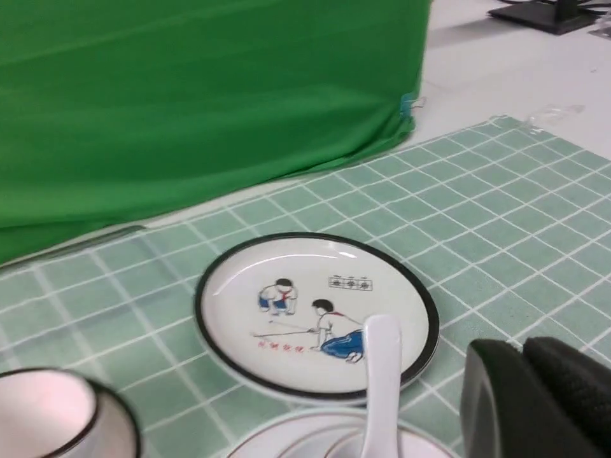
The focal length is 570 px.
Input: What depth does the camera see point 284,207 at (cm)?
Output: 59.5
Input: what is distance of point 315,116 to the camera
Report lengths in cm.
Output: 64.0
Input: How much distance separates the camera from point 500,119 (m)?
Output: 0.829
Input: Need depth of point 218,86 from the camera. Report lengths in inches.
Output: 21.4
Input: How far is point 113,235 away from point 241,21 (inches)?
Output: 9.0
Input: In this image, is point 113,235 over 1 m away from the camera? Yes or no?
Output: no
